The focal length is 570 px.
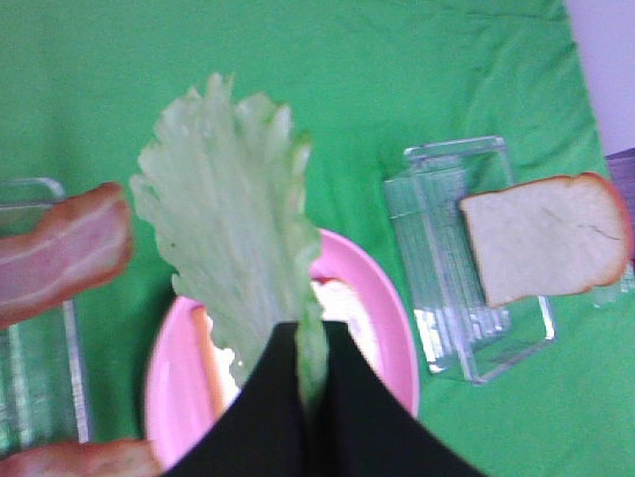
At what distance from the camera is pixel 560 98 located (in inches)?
28.85

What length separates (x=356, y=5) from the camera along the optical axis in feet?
1.698

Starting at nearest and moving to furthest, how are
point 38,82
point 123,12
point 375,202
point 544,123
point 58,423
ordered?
point 58,423
point 38,82
point 123,12
point 375,202
point 544,123

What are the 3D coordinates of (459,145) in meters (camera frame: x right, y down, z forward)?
(0.125, -0.082, 0.501)

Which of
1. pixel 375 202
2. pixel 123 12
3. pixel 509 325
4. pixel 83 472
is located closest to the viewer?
pixel 83 472

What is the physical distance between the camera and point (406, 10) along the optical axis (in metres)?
0.564

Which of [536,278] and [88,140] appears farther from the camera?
[536,278]

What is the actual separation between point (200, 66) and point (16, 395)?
23.9 cm

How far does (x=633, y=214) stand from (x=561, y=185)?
2366mm

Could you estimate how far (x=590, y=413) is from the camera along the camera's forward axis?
638 mm

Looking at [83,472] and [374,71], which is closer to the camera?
[83,472]

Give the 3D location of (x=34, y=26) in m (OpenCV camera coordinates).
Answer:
(-0.168, -0.126, 0.332)

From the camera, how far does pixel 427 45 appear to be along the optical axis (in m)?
0.575

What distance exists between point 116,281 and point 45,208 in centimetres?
7.4

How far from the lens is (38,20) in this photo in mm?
334

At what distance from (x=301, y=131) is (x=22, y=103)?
20.1 centimetres

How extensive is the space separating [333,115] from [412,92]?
0.370ft

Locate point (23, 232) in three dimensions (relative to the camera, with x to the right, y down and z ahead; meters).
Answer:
(-0.151, -0.003, 0.293)

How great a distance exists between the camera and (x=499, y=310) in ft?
1.859

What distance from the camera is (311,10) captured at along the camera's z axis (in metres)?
0.480

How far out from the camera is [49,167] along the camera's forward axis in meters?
0.323

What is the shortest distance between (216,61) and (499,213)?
289 mm

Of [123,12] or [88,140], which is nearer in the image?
[88,140]
